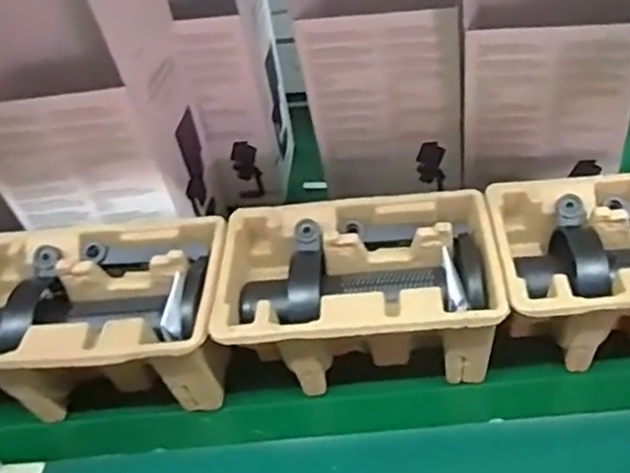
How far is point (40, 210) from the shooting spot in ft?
2.02

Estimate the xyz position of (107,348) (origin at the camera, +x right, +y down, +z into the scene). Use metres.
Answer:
(-0.156, 0.085, 0.507)

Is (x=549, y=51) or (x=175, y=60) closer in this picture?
(x=549, y=51)

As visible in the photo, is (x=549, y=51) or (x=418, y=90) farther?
(x=418, y=90)

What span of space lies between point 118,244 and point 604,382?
17.40 inches

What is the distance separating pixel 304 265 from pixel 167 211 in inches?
5.96

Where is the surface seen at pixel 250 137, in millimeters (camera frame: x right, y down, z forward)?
(-65, -105, 693)

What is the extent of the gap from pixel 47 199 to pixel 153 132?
0.12 meters

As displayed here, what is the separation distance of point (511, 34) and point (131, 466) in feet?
1.57

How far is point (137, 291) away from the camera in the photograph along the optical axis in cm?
58.4

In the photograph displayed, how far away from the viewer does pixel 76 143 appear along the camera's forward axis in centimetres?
55.6

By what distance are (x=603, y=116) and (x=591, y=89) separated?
0.094 ft

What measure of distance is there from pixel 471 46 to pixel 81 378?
1.485 ft

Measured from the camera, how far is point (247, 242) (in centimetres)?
58.8

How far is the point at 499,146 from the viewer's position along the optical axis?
608 mm

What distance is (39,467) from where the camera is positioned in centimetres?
54.6

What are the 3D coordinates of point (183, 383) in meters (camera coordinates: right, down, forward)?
(-0.105, 0.120, 0.539)

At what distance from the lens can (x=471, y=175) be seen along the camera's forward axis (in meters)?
0.64

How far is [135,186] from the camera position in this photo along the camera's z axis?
583 mm

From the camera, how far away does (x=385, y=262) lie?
0.56m
